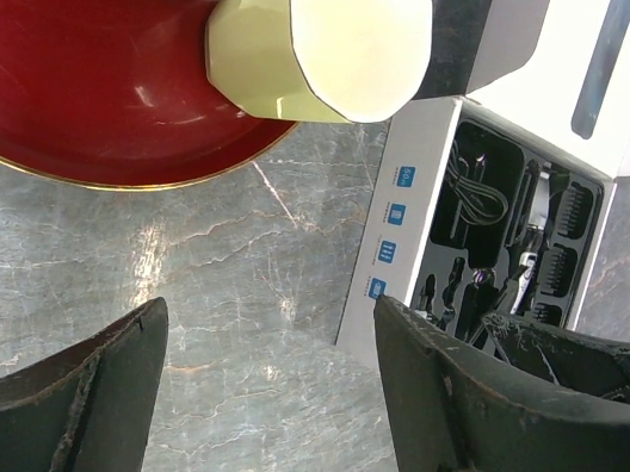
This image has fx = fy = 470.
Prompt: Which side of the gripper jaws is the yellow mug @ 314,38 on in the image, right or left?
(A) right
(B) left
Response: A

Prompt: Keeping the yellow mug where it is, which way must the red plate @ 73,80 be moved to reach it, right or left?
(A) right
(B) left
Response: A

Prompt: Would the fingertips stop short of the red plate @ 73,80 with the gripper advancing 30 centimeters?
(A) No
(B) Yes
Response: A

